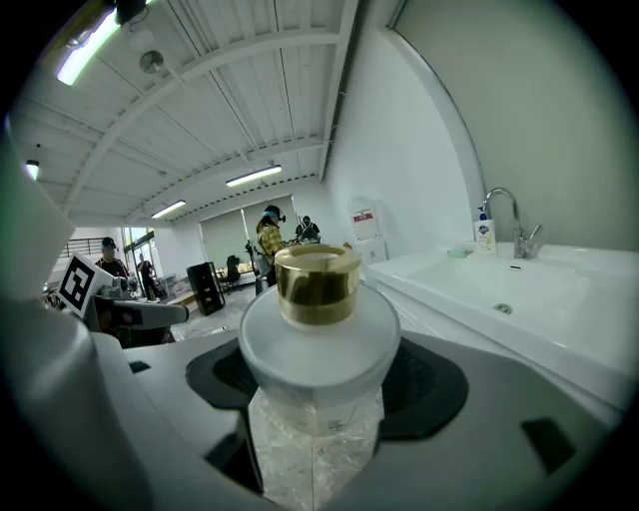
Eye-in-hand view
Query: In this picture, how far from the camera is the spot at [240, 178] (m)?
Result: Somewhere near 2.730 m.
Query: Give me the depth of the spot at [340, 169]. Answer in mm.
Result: Approximately 2540 mm.
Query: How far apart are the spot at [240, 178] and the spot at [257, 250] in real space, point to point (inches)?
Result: Just about 87.0 in.
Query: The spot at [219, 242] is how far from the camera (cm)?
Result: It's 441.3 cm away.
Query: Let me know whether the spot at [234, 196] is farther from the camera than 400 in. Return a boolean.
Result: false
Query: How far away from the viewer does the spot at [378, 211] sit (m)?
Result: The depth is 1.557 m.
